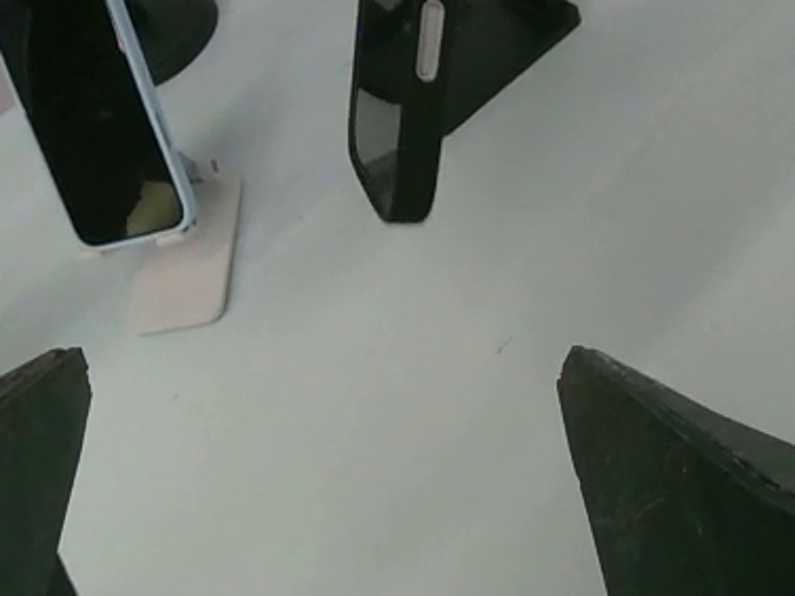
If the gripper shifted slightly right, as seen from its camera, would its distance to the phone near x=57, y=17 become smaller or larger?
A. larger
B. smaller
A. larger

From the camera's view, which side of the gripper is the phone not on, right or left?
A. right
B. left
A. right

